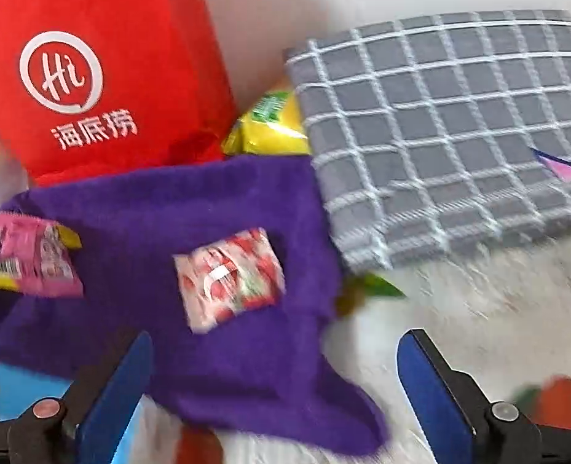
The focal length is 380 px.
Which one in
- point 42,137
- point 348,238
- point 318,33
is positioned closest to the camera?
point 348,238

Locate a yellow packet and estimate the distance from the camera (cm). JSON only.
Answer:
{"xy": [268, 127], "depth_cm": 32.9}

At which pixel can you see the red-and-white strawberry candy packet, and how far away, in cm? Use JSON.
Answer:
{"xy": [228, 278], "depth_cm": 26.2}

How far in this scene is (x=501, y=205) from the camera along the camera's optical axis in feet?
0.821

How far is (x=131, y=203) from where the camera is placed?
0.347 meters

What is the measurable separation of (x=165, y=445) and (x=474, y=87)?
0.374m

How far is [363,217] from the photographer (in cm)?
25.9

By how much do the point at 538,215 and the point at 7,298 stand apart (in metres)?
0.475

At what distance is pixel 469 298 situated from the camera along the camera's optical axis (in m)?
0.244

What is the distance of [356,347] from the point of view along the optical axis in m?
0.237

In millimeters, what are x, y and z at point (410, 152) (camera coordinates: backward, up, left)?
(-284, 63, -99)

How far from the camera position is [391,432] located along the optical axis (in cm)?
19.7

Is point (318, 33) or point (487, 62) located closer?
point (487, 62)

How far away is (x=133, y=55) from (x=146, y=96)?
38 millimetres

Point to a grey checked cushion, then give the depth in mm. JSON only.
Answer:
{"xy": [458, 127], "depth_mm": 292}

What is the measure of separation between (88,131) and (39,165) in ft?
0.288

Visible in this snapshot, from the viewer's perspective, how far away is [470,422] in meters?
0.067

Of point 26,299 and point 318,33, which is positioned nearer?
point 26,299

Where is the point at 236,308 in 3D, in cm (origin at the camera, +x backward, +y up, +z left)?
(-25.8, -5.3, 3.3)

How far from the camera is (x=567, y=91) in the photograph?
0.284 metres
